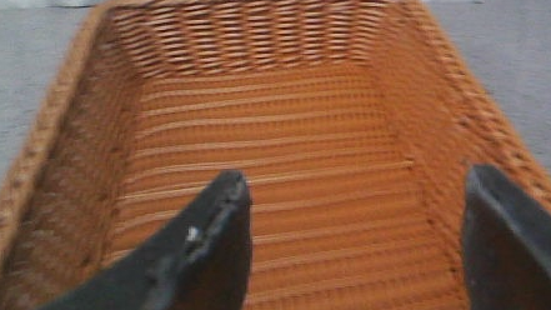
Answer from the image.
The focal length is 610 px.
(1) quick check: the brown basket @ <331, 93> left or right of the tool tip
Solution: Left
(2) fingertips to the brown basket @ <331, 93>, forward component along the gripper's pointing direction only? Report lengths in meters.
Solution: Approx. 0.327 meters
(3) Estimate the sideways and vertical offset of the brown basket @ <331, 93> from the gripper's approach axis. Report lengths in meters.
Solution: Left 0.013 meters, down 0.109 meters
